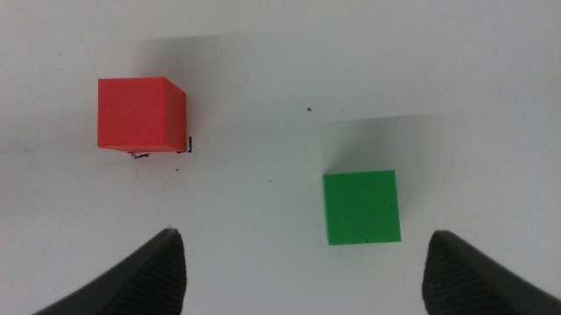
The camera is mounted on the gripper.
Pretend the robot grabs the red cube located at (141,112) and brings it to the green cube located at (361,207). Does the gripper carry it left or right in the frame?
Right
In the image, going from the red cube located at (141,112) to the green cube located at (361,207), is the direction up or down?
Down
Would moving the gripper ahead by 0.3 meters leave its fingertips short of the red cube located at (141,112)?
No
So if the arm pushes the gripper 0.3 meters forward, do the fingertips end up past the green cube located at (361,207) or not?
Yes
